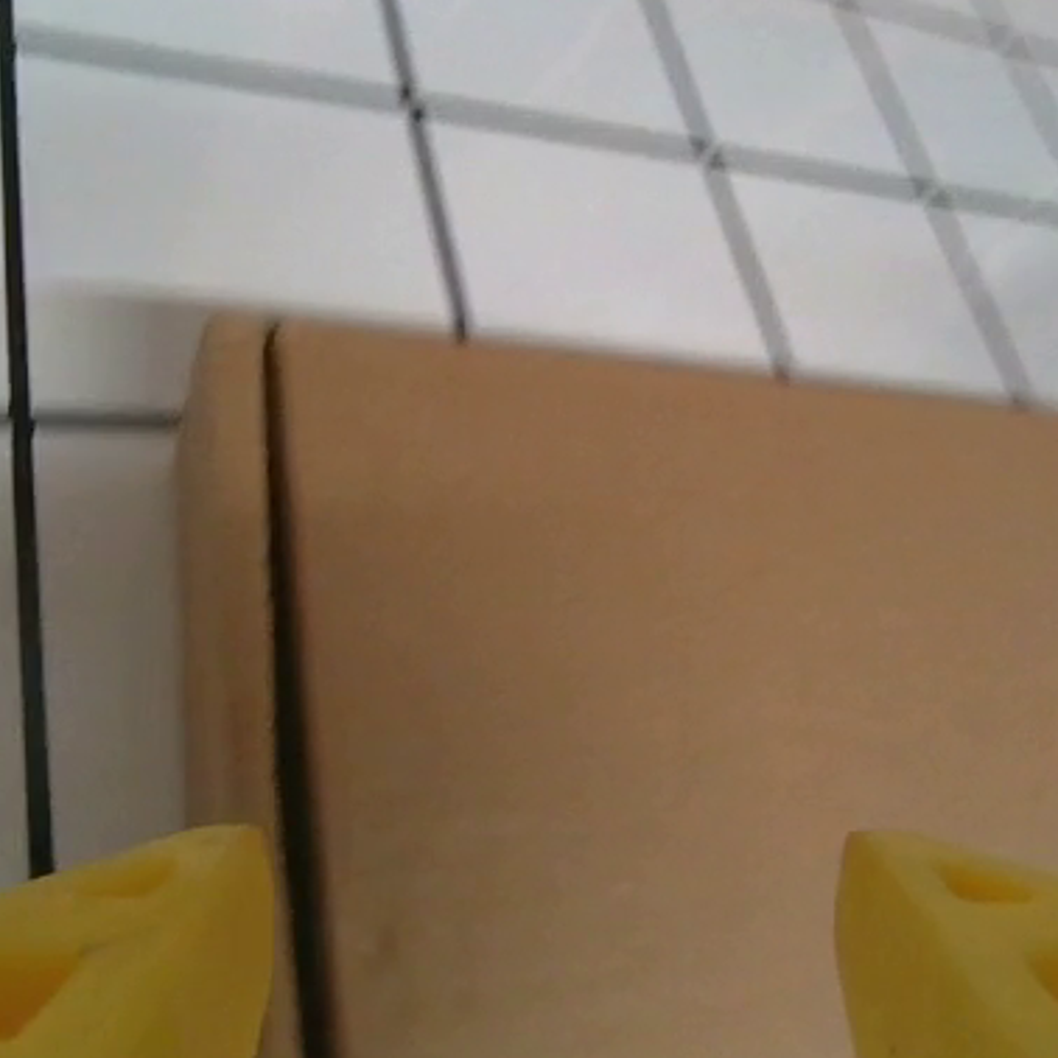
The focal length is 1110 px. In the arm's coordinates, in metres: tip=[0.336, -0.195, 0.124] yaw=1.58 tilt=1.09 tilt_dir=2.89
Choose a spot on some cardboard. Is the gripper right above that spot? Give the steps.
Cardboard: pixel (650, 628)
Going straight down, the gripper lands at: (315, 987)
Gap right in the image ≈ 0.052 m
Gap up in the image ≈ 0.062 m
Image right, in the arm's axes = (cos(yaw), sin(yaw)) = (cos(1.58), sin(1.58)) = (-0.009, 1.000)
Image up, in the arm's axes = (-sin(yaw), cos(yaw)) = (-1.000, -0.009)
Move = gap right · image right + gap up · image up = 0.052 · (-0.009, 1.000) + 0.062 · (-1.000, -0.009) = (-0.062, 0.051) m
Goal = tip + move = (0.336, -0.195) + (-0.062, 0.051) = (0.274, -0.144) m
Length of the move = √((-0.062)² + 0.051²) = 0.080 m
Lined up (within 0.02 m)? 0.080 ≥ 0.02, so no
